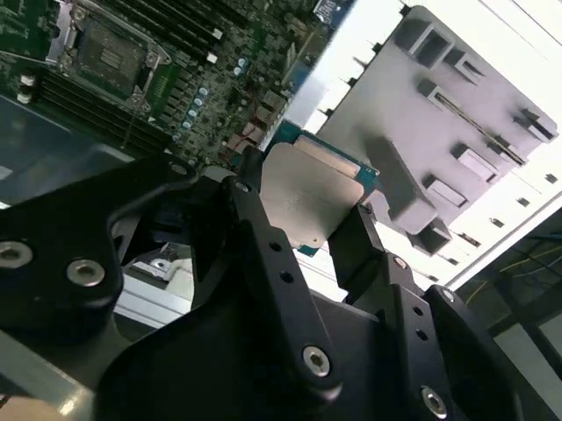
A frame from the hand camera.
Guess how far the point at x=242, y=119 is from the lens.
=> 37 centimetres
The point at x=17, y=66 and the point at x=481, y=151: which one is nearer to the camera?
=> The point at x=17, y=66
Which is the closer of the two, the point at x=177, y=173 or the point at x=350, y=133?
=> The point at x=177, y=173
